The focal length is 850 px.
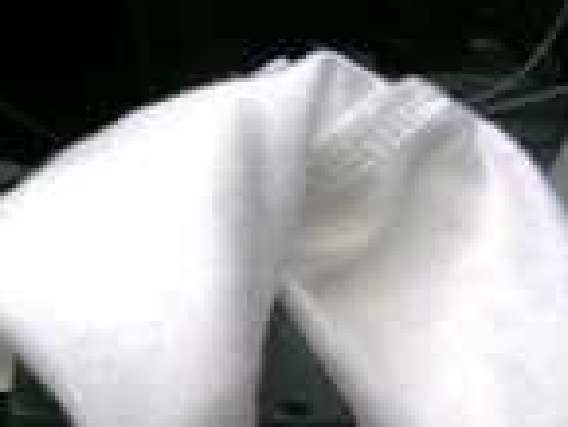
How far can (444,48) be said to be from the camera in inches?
79.91

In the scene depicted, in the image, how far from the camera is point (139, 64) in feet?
4.97

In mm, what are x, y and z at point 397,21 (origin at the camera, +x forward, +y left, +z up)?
(2026, -231, 416)

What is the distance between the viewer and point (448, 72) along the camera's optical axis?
81.47 inches

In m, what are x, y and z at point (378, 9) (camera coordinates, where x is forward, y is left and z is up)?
(2.024, -0.190, 0.443)

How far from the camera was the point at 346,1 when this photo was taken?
204.7 centimetres

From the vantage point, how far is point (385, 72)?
2118mm

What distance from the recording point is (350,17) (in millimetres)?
2067

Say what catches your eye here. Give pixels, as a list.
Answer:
- cloth (460, 307)

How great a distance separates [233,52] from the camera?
5.589 ft

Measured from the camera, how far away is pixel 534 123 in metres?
1.95
